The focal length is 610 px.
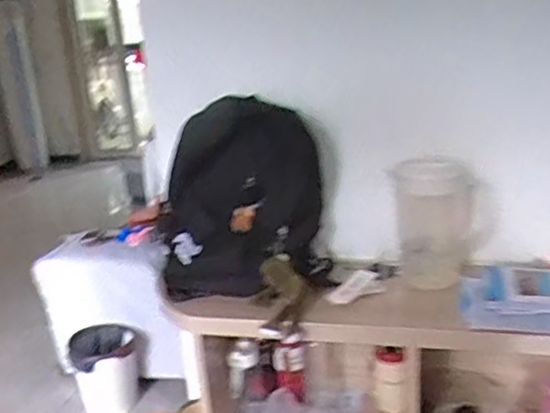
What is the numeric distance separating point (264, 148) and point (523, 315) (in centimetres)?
56.6

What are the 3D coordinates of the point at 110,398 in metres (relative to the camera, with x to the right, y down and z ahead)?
(-0.607, 0.708, 2.208)

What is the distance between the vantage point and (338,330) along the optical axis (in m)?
1.121

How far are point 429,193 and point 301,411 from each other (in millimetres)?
555

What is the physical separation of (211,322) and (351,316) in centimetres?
26.9

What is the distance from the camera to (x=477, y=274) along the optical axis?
1.258m

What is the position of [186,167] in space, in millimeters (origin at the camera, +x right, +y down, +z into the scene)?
(-175, -78, 1192)

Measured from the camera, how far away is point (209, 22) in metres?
1.463

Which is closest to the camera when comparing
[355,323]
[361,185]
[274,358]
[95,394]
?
[355,323]

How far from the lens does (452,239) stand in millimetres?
1391

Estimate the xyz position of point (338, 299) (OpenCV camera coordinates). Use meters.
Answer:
(0.125, 0.184, 1.206)

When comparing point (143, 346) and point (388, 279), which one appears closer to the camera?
point (388, 279)

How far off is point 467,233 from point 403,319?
33.5 centimetres

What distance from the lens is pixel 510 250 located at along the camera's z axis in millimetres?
1457

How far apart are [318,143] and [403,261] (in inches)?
12.07

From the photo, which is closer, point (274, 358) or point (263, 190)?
point (263, 190)

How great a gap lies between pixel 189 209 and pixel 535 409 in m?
0.869

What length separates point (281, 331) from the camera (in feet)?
3.634

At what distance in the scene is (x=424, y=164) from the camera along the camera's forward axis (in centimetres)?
122.9

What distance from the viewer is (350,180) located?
1.247 m

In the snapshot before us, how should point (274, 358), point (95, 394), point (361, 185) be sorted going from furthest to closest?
point (95, 394), point (274, 358), point (361, 185)

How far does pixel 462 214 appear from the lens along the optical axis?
4.224ft

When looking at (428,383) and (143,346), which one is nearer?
(428,383)
